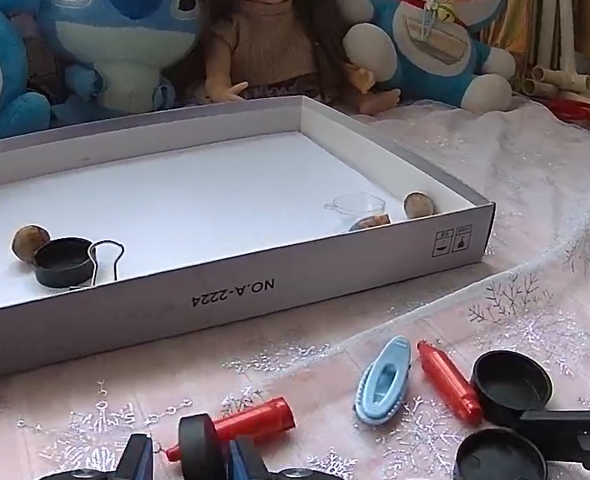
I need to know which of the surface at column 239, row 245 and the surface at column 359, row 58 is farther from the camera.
The surface at column 359, row 58.
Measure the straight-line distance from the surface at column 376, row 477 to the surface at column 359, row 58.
~453mm.
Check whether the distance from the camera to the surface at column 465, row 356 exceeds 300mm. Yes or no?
No.
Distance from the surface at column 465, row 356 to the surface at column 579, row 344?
~62mm.
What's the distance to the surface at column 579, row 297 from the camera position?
~265mm.
